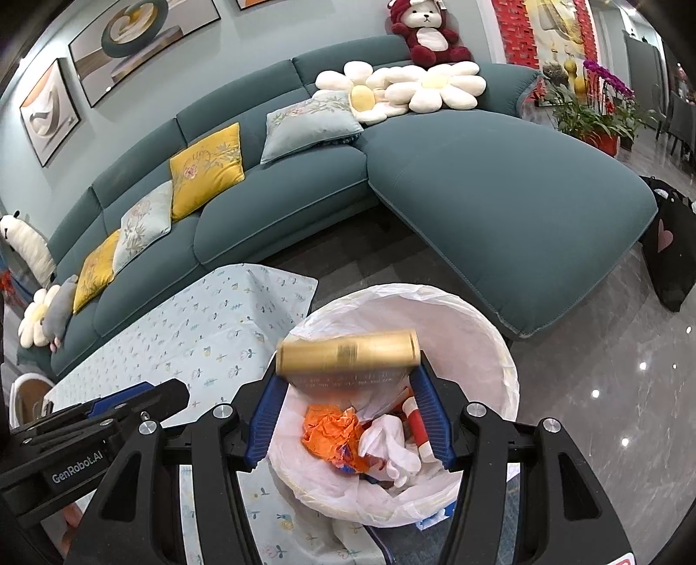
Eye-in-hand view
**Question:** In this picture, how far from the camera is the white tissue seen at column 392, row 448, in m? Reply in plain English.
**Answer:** Seen from the camera, the white tissue seen at column 392, row 448 lies at a depth of 0.300 meters.

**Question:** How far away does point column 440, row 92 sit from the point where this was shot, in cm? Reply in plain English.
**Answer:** In this image, the depth of point column 440, row 92 is roughly 92.7 centimeters.

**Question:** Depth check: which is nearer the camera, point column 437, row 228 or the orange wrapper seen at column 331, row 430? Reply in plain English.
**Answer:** Looking at point column 437, row 228 and the orange wrapper seen at column 331, row 430, the camera sits closer to the orange wrapper seen at column 331, row 430.

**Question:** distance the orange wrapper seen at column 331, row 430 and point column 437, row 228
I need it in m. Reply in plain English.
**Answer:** Point column 437, row 228 lies at a distance from the orange wrapper seen at column 331, row 430 of about 0.446 meters.

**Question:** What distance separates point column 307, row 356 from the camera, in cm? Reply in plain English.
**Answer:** In camera coordinates, point column 307, row 356 has a depth of 11.1 centimeters.

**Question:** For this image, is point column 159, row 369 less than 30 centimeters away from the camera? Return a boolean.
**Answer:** false

